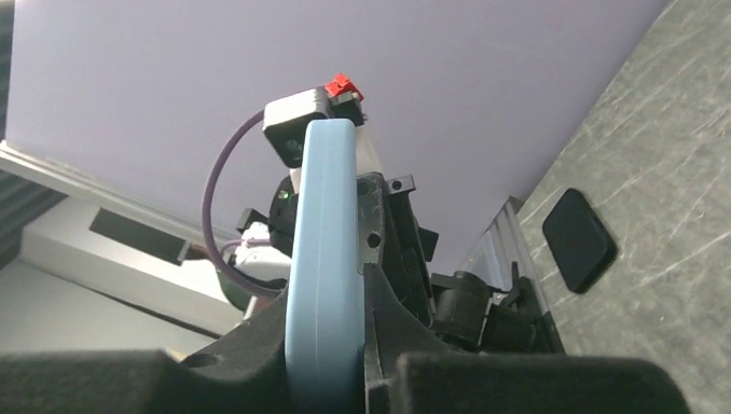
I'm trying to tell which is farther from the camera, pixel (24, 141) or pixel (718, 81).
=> pixel (24, 141)
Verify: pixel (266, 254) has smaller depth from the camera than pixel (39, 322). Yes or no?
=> yes
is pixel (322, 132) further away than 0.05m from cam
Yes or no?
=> yes
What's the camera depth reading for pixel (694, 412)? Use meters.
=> 0.352
